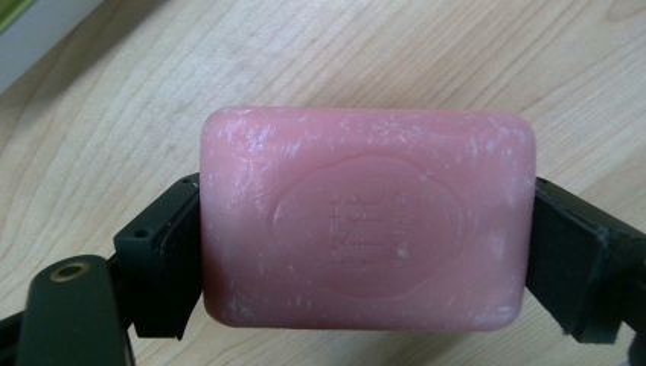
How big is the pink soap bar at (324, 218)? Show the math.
Real size ≈ 7.2 cm
Opposite edges: (202, 217), (529, 221)
Apparent size = √((529 − 202)² + (221 − 217)²) = 327 px
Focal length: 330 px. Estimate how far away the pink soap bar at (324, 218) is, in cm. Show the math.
Depth = focal length × real size / apparent size = 330 × 7.2 / 327 = 7.3 cm
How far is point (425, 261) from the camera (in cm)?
7.1
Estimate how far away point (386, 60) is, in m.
0.117
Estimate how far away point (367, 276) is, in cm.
7.2
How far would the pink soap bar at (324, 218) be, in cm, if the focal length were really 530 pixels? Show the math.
Depth = focal length × real size / apparent size = 530 × 7.2 / 327 = 11.7 cm
